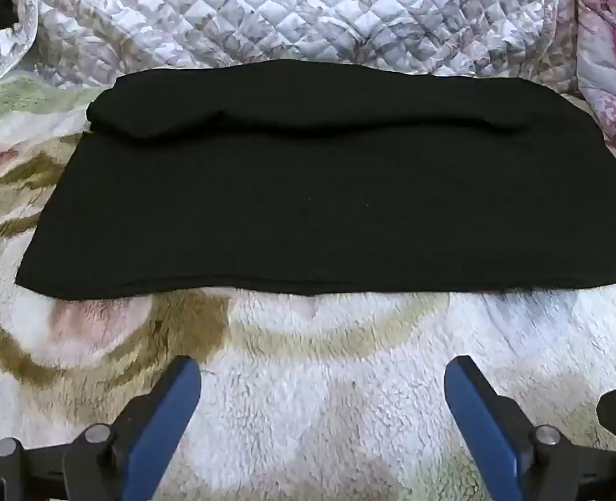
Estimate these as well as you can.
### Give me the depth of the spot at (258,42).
about 40.3cm

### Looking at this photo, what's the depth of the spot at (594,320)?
about 18.3cm

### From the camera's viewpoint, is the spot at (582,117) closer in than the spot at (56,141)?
no

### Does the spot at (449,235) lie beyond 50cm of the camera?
no

